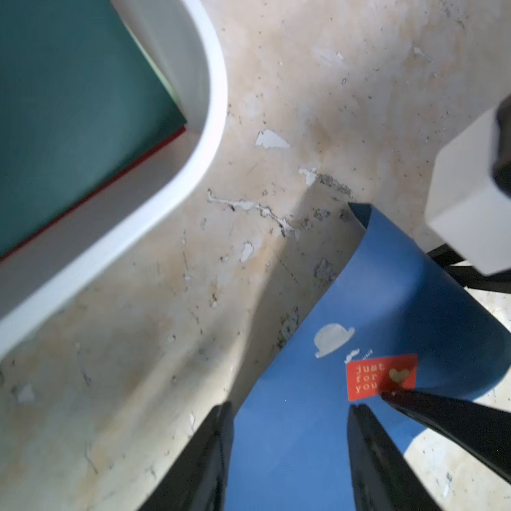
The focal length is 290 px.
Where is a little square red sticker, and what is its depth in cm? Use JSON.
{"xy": [389, 373], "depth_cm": 15.0}
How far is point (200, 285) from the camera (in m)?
0.147
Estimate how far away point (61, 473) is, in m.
0.121
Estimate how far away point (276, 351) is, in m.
0.158
